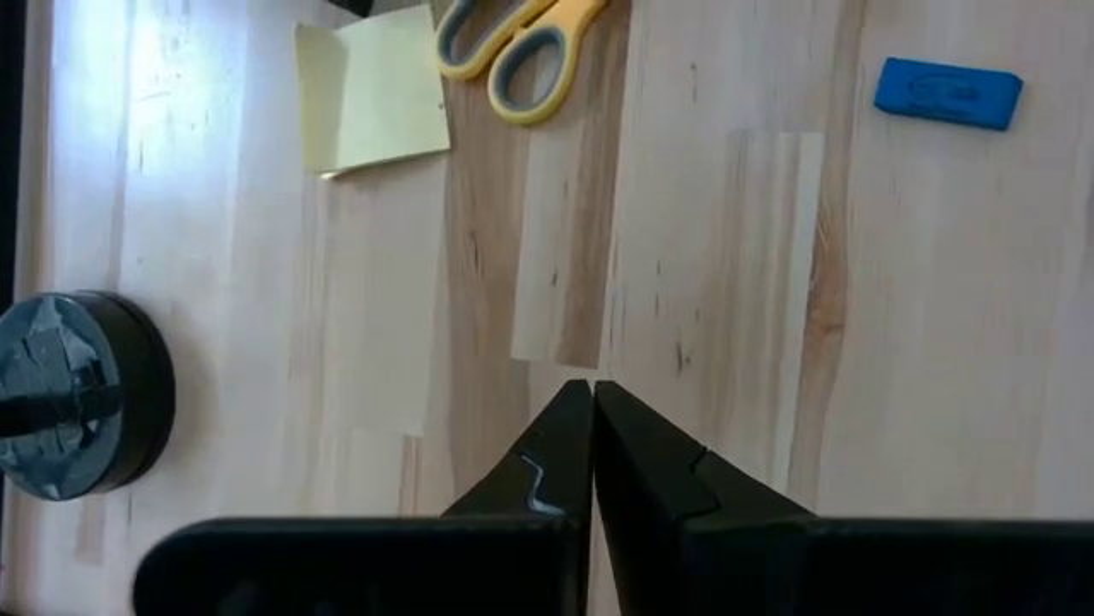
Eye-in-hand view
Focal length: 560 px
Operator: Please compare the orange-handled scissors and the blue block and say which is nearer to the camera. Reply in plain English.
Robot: Going with the blue block.
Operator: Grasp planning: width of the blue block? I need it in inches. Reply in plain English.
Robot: 0.8 inches wide.
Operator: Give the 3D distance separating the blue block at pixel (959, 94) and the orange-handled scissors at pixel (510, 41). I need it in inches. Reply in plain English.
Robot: 7.6 inches or so.
